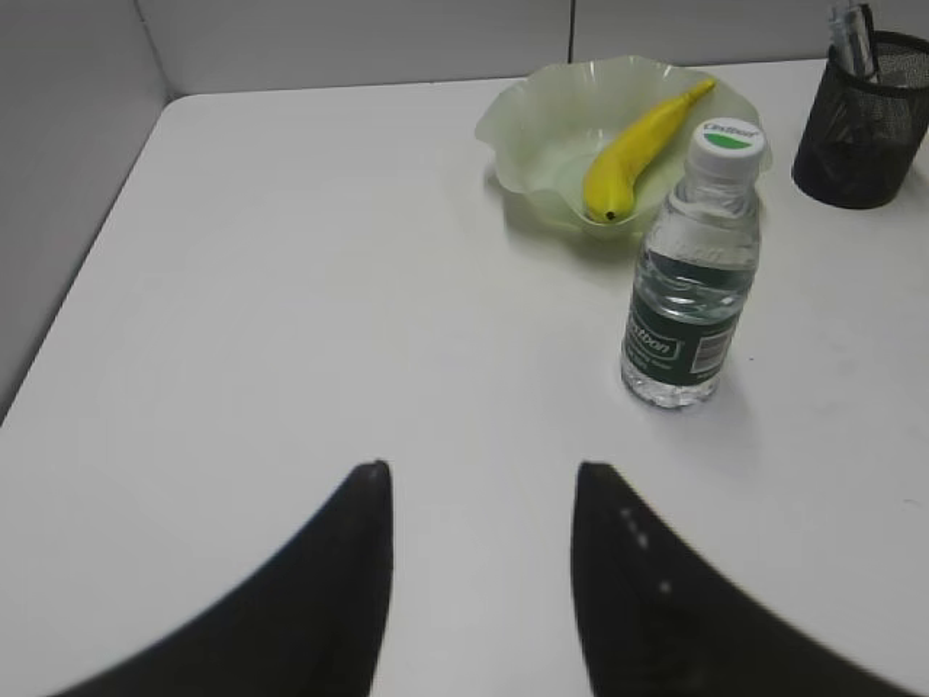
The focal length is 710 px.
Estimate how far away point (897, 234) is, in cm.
51.8
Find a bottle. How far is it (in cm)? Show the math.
Location: (698, 260)
Edges: (642, 244), (752, 280)
Size in the image = √((752 - 642)² + (280 - 244)²) = 116 px
Actual size ≈ 5.7 cm
Depth = focal length · actual size / size in the image = 710 · 5.7 / 116 = 34.9 cm
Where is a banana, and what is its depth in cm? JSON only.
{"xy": [611, 177], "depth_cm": 48.8}
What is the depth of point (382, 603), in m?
0.109
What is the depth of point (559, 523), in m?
0.377
